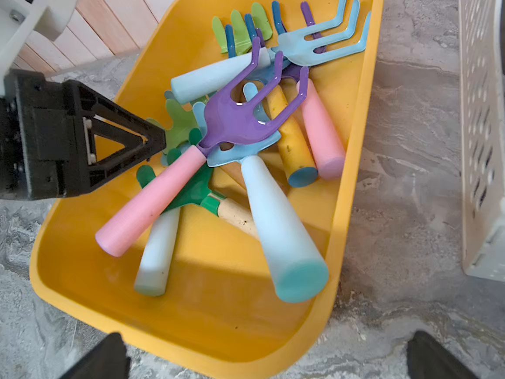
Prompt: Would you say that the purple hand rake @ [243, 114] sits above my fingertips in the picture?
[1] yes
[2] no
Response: 1

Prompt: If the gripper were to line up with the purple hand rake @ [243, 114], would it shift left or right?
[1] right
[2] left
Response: 2

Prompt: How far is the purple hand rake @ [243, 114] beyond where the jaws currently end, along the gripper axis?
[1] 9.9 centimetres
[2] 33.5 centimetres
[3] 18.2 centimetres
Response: 3

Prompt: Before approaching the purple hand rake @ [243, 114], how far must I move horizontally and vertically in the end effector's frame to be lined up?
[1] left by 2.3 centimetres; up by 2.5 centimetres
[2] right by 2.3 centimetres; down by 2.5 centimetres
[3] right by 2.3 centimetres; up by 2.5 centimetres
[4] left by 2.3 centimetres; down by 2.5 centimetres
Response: 1

